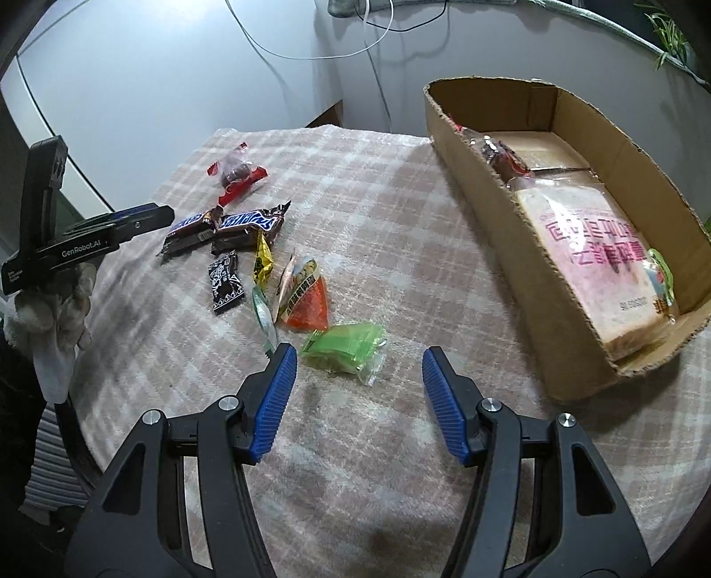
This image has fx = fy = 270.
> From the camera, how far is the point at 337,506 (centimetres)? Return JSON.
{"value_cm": 10.1}
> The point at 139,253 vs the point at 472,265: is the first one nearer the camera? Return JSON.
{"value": false}
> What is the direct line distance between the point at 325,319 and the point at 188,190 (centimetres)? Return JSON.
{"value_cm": 28.3}
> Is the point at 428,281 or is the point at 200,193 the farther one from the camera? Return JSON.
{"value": "point at 200,193"}
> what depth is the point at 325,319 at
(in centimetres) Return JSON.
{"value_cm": 14.4}
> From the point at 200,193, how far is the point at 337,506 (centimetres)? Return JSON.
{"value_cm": 33.0}
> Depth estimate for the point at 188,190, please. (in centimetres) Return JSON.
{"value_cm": 29.0}
